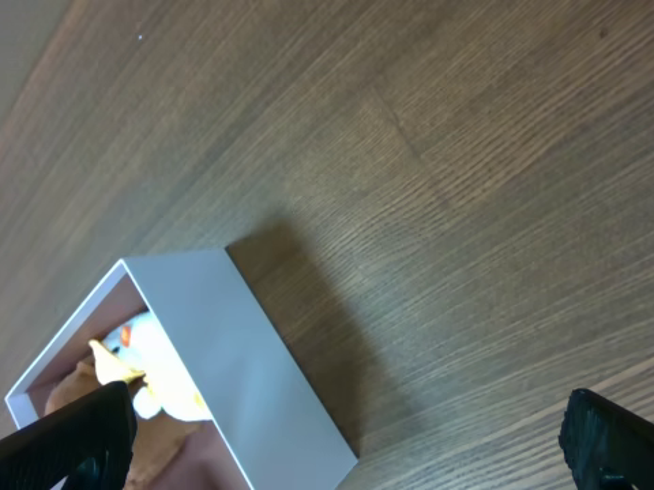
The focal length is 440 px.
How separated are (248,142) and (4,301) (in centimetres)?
38.7

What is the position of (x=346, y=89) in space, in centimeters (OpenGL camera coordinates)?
(1.4, 10.4, -29.5)

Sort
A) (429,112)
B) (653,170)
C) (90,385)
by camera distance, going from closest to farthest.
(653,170)
(429,112)
(90,385)

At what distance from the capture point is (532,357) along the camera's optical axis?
0.248m

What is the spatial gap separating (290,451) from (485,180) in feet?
0.659

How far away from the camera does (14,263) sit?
50.9 cm

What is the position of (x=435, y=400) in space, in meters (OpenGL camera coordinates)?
(0.070, -0.100, -0.278)

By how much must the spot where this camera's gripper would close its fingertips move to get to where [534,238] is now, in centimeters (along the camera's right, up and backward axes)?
(11.2, 3.8, -14.8)

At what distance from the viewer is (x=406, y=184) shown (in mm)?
278

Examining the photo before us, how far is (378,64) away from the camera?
0.927 ft

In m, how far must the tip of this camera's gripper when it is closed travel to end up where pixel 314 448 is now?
0.215

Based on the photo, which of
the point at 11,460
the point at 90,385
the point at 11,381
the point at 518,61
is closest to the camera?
the point at 11,460

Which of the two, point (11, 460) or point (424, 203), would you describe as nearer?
point (11, 460)

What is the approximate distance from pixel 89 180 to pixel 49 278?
0.404 feet

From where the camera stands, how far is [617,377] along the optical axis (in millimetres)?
226

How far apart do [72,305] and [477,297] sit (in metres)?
0.401

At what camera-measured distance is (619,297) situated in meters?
0.224

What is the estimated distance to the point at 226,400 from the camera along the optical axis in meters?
0.259

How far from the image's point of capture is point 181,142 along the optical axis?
372 mm

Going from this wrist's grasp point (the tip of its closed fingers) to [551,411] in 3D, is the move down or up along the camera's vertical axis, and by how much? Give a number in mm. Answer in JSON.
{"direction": "down", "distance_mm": 61}

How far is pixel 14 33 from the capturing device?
471mm

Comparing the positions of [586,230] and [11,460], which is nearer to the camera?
[11,460]

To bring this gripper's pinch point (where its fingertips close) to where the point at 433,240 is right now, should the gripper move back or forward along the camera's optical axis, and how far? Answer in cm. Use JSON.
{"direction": "forward", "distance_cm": 17.7}

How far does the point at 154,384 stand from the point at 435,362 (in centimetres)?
19.0

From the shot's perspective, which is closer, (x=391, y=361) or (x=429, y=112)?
(x=429, y=112)

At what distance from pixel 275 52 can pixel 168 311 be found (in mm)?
194

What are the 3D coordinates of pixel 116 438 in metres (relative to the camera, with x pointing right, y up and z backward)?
(-0.042, -0.039, -0.091)
